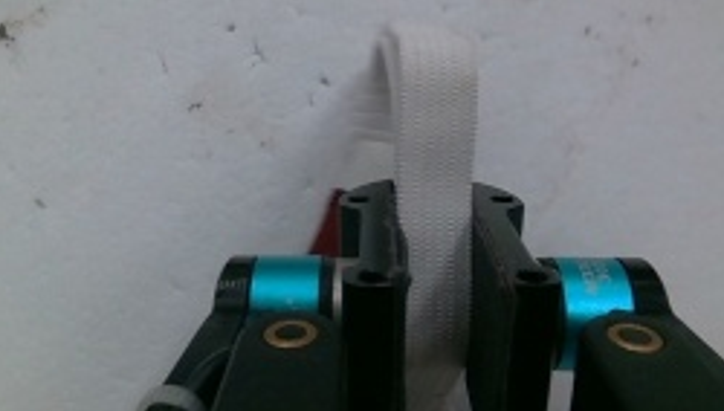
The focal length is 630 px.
Q: How far back from the lens is the white woven strap at (427, 131)?
A: 3.6 inches
Q: Q: distance between the spot at (592, 50) and the white woven strap at (427, 131)?
A: 2.5 inches
Q: Length of the straight line joining the spot at (682, 380) and the spot at (137, 395)?
A: 3.7 inches
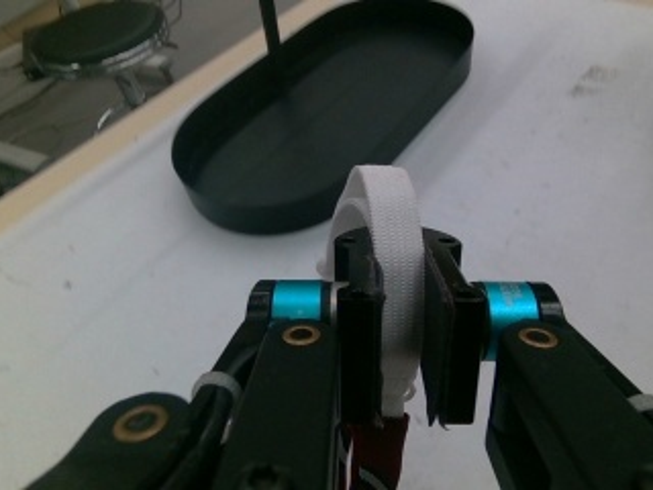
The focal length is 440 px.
Q: How far back from the lens is the spot at (547, 113)?
A: 13.2 inches
Q: Q: distance between the spot at (547, 113) and the spot at (303, 362)?
A: 13.5 inches
Q: Length of the straight line joining the spot at (405, 341) and the white strap at (388, 268)?
A: 0.6 inches
